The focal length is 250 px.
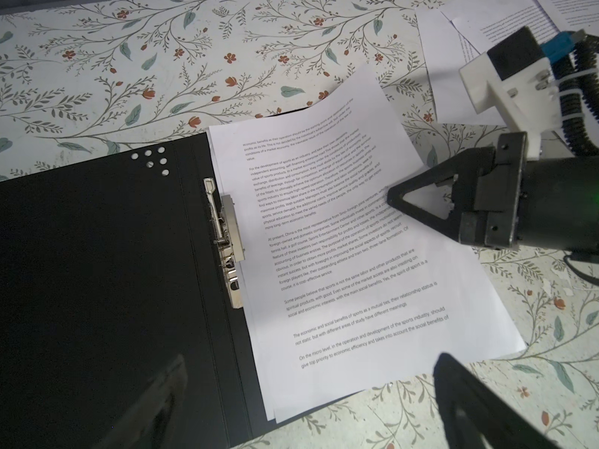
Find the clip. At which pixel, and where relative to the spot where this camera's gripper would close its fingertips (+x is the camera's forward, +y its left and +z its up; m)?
(227, 240), offset (0.175, 0.079, 0.035)

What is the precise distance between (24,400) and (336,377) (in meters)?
0.275

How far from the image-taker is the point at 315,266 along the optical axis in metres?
0.268

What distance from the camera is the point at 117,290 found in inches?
10.16

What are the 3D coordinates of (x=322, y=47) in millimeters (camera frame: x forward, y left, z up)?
(368, -34, 242)

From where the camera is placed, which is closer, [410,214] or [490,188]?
[490,188]

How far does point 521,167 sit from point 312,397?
0.233 m

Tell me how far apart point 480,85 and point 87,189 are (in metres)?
0.393

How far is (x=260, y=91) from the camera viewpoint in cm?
34.1

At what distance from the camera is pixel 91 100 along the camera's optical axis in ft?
1.084

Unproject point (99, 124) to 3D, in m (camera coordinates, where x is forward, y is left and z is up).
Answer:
(0.320, 0.246, 0.115)

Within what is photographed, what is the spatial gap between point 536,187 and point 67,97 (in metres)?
0.495

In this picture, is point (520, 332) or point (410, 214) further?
point (520, 332)

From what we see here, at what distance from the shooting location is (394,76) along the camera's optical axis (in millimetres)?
355

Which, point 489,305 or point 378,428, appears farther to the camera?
point 489,305

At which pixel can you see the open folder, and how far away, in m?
(66, 272), 0.263 m

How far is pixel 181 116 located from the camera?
326 mm

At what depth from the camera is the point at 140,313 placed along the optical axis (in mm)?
252

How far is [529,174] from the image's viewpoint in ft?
0.521
